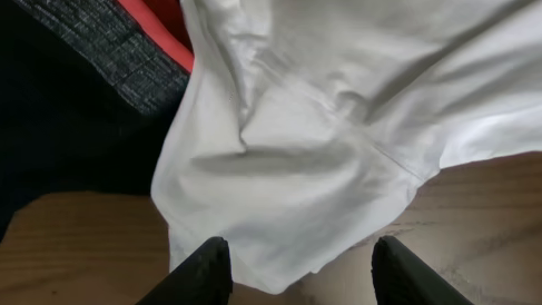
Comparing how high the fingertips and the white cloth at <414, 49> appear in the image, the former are lower.
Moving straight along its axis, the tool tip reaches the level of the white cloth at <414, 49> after 15 centimeters.
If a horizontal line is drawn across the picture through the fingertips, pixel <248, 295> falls below it.
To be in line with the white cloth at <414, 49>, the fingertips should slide 7 centimeters right.
